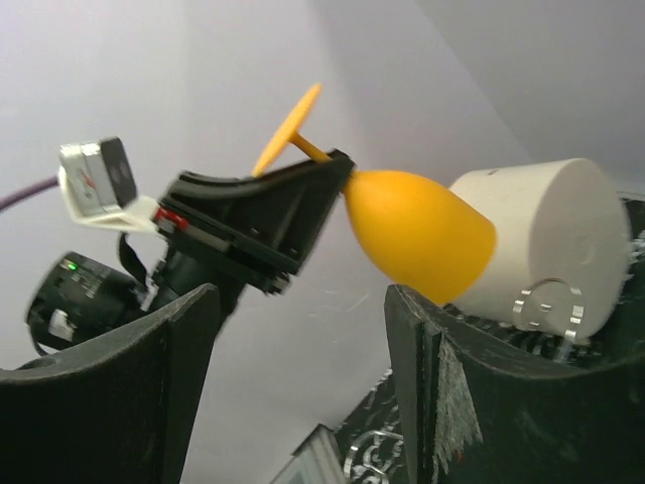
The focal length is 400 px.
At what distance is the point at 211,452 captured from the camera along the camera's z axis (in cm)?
81.9

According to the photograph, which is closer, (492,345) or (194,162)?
(492,345)

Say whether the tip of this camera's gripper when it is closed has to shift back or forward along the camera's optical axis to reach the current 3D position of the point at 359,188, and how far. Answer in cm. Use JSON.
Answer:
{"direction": "forward", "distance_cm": 12.6}

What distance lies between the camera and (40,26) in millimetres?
559

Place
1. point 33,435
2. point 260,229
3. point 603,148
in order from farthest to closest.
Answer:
point 603,148, point 260,229, point 33,435

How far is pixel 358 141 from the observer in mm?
726

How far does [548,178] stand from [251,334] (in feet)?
1.855

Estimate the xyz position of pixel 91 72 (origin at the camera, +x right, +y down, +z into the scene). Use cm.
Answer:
(-34.9, -26.1, 59.0)

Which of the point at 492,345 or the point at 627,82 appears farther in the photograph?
the point at 627,82

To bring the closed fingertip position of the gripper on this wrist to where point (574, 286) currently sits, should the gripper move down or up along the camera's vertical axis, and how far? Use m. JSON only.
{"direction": "down", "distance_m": 0.037}

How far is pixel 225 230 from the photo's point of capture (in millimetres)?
249

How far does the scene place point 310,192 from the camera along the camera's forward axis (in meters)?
0.264

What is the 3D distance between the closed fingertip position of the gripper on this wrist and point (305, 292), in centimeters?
63.3

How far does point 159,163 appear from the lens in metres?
0.649

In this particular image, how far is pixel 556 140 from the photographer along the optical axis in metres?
0.735

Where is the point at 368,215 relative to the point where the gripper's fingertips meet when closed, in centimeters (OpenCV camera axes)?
(3.9, -3.8, 12.4)

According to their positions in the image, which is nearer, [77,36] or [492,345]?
[492,345]

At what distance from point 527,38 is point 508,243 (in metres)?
0.340

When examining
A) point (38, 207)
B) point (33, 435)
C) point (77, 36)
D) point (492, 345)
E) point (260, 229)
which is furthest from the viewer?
point (38, 207)

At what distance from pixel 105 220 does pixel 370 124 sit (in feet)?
1.883

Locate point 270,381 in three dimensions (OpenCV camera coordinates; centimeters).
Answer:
(-10.8, 27.7, 80.9)

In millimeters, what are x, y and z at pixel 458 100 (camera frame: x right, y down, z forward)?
(259, -279, 757)

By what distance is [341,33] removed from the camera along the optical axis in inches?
26.29

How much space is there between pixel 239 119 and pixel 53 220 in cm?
33.9

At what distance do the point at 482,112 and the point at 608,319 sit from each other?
0.436 metres

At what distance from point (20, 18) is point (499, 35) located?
711 mm

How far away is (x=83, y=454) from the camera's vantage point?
64 millimetres
